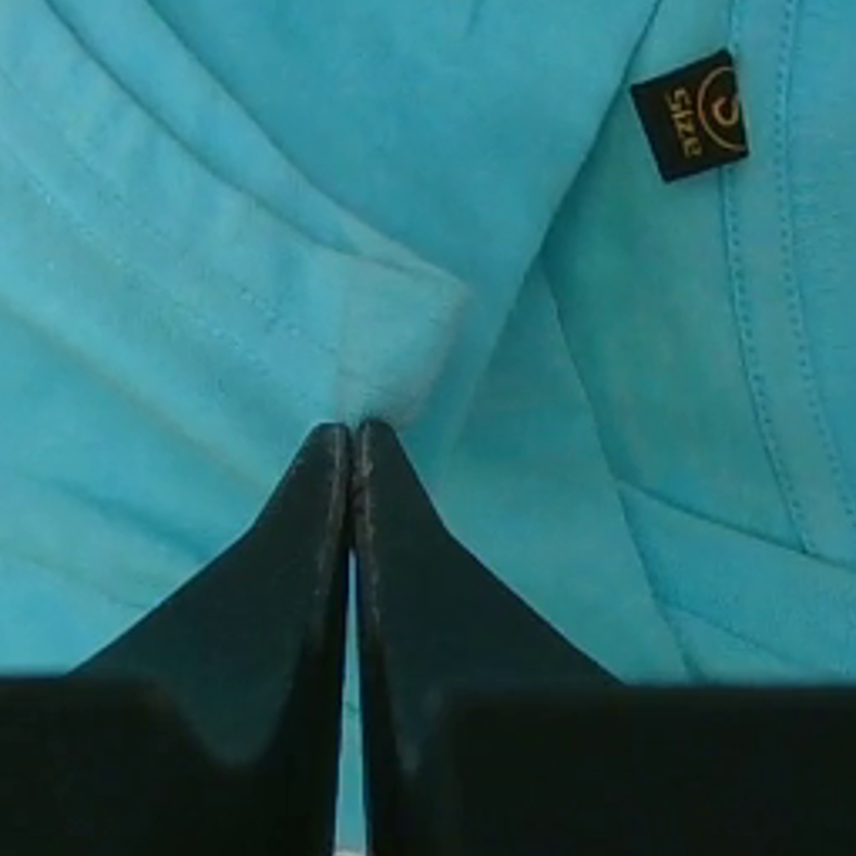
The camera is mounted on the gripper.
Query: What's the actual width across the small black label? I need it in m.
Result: 0.015
